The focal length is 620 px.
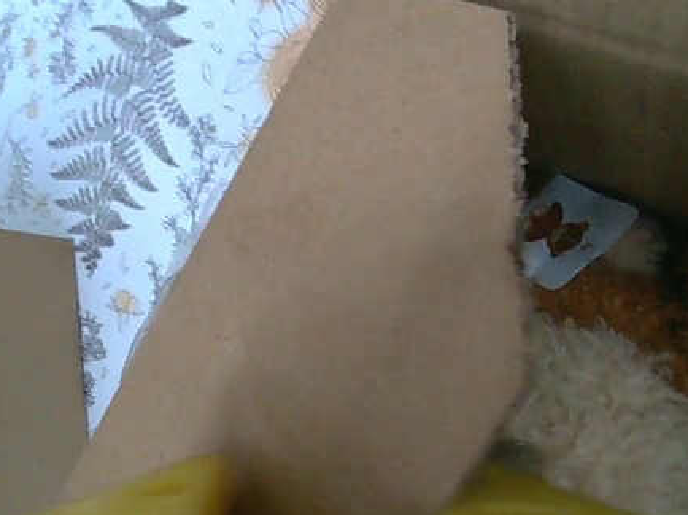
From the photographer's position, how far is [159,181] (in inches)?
12.84

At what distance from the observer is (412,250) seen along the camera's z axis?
88 mm

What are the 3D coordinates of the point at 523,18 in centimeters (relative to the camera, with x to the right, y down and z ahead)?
(2.6, -3.5, 9.3)

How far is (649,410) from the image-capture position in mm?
146

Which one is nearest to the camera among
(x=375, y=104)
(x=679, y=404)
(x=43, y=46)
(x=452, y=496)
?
(x=452, y=496)

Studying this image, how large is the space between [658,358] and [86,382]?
0.290 meters

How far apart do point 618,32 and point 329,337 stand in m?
0.059

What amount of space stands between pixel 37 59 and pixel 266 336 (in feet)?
1.168

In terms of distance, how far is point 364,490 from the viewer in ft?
0.277

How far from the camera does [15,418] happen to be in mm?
290

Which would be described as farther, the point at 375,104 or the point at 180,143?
the point at 180,143

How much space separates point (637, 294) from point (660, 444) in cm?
3.6

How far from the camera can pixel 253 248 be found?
10.1 centimetres

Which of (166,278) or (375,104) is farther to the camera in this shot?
(166,278)

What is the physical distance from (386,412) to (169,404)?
0.041m

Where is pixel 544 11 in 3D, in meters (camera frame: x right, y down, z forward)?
(0.028, -0.035, 0.090)

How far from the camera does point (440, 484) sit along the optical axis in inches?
3.08

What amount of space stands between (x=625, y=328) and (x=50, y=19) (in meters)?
0.370

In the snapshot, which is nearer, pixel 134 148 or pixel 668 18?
pixel 668 18

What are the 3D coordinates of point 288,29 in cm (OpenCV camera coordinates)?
(-2.8, -11.2, 30.2)

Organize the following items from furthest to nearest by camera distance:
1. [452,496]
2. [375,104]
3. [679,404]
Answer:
[679,404], [375,104], [452,496]

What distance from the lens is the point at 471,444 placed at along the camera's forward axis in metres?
0.080

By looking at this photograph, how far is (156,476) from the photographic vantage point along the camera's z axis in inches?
3.20
